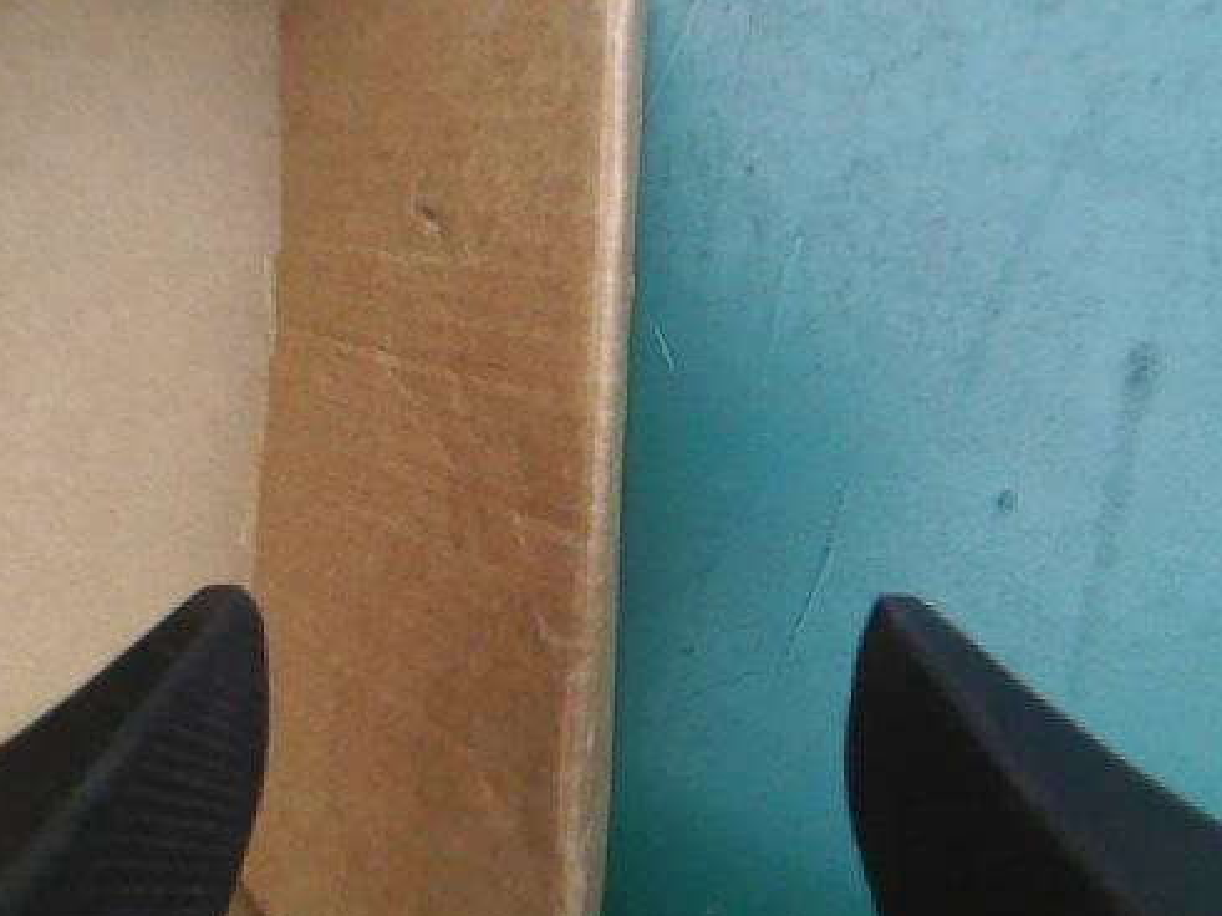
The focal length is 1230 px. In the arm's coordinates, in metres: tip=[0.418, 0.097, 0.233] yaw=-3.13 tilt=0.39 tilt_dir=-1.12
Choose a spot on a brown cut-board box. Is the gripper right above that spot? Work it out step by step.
Brown cut-board box: pixel (68, 387)
Going straight down, the gripper lands at: (599, 604)
Offset right in the image ≈ -0.134 m
Offset up in the image ≈ 0.020 m
Image right, in the arm's axes = (cos(yaw), sin(yaw)) = (cos(-3.13), sin(-3.13)) = (-1.000, -0.012)
Image up, in the arm's axes = (-sin(yaw), cos(yaw)) = (0.012, -1.000)
Move = offset right × image right + offset up × image up = -0.134 × (-1.000, -0.012) + 0.020 × (0.012, -1.000) = (0.134, -0.018) m
Goal = tip + move = (0.418, 0.097) + (0.134, -0.018) = (0.552, 0.079) m
Distance to move = √(0.134² + (-0.018)²) = 0.135 m
Lined up (within 0.02 m)? 0.135 ≥ 0.02, so no
